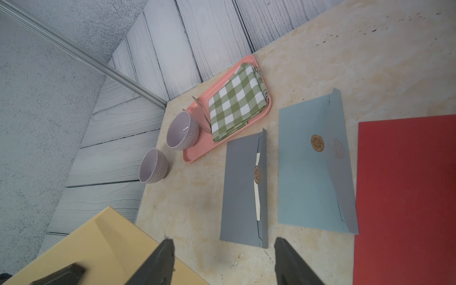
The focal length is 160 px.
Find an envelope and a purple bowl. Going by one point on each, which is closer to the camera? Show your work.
Envelope: pixel (315, 179), depth ≈ 26.3 cm
Purple bowl: pixel (178, 135), depth ≈ 50.6 cm
Depths: 26.3 < 50.6
Closer: envelope
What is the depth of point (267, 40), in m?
0.451
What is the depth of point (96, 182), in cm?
58.7
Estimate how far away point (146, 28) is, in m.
0.509
